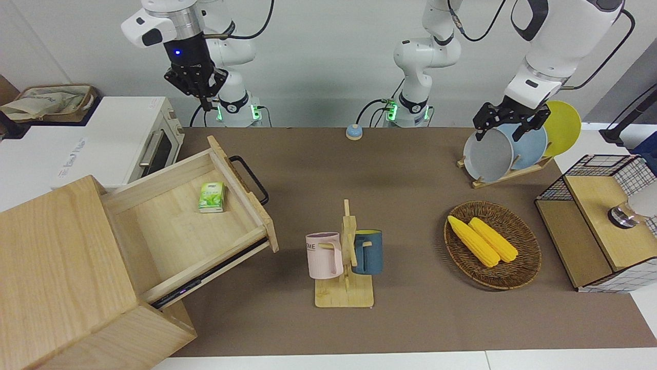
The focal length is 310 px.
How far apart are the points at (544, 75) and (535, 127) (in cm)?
18.6
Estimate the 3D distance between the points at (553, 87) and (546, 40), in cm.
8.4
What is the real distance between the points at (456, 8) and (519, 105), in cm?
53.8
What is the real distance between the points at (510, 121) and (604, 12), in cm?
26.0
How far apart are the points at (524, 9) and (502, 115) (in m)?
0.205
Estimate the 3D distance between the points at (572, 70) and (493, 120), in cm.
17.5
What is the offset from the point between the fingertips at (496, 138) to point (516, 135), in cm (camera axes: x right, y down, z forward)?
4.3, -0.6, -1.3
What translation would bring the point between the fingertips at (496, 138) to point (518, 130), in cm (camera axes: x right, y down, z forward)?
4.4, -1.6, -1.9
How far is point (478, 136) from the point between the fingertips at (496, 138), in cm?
5.5
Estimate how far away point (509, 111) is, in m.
0.683
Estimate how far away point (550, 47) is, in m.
0.542
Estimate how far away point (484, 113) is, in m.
0.698
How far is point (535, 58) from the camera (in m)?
0.576
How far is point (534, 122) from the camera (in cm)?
73.1
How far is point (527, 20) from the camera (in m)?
0.574
